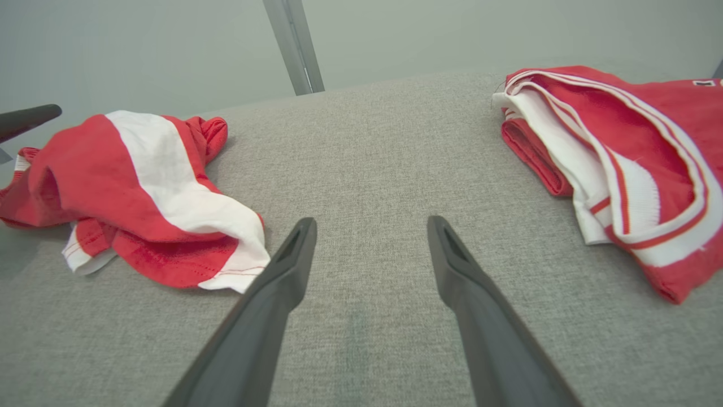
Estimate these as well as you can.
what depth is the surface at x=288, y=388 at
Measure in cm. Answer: 11.8 centimetres.
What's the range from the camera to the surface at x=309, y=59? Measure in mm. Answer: 584 millimetres.
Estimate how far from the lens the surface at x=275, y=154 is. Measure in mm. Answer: 236 millimetres.
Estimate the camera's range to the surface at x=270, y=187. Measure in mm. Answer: 204 millimetres.
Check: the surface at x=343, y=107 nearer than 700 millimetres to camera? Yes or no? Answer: Yes.
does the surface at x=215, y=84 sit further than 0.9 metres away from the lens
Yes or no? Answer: No.
